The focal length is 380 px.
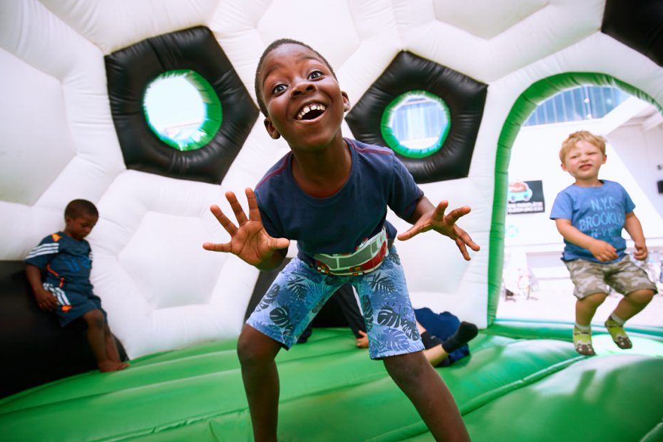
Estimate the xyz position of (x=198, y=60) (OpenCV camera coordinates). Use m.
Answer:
(-0.69, -0.84, 2.01)

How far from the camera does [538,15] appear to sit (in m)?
1.92

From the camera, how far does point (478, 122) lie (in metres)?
2.12

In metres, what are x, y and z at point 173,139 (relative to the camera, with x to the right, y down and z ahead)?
(-0.84, -0.43, 2.04)

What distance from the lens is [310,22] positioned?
2108 mm

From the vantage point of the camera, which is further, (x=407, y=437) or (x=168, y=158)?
(x=168, y=158)

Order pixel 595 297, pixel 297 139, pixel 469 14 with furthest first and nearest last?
pixel 469 14, pixel 595 297, pixel 297 139

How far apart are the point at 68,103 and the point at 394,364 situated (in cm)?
180

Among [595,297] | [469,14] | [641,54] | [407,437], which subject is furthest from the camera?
[469,14]

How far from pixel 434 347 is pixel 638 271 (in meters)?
0.80

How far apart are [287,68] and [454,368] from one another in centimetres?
103

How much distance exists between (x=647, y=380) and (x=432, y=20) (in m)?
1.88

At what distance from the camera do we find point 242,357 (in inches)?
28.7

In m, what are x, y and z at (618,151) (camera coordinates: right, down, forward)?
(5.07, -1.22, 6.81)

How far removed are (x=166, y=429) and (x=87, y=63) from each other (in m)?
1.65

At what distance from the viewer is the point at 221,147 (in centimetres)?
210

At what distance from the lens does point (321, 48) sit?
2.16 metres

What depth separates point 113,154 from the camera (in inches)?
71.7

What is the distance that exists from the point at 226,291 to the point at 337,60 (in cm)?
142

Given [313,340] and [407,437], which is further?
[313,340]

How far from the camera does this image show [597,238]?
147cm

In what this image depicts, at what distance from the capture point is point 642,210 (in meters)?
6.67

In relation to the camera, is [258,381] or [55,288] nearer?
[258,381]
